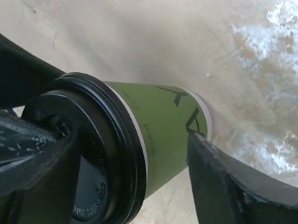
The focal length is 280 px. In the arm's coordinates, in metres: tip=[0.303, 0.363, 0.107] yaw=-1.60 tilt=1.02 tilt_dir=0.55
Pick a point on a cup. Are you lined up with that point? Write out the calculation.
Cup: at (171, 121)
Where the gripper would land, going straight down: (134, 138)
Gap right in the image ≈ -0.002 m
Gap up in the image ≈ 0.004 m
Image right, in the arm's axes = (cos(yaw), sin(yaw)) = (cos(-1.60), sin(-1.60)) = (-0.029, -1.000)
Image up, in the arm's axes = (-sin(yaw), cos(yaw)) = (1.000, -0.029)
Move = gap right × image right + gap up × image up = -0.002 × (-0.029, -1.000) + 0.004 × (1.000, -0.029) = (0.004, 0.002) m
New position = tip + move = (0.303, 0.363) + (0.004, 0.002) = (0.307, 0.365) m
Distance to move = √(0.004² + 0.002²) = 0.004 m
Lined up (within 0.02 m)? 0.004 < 0.02, so yes
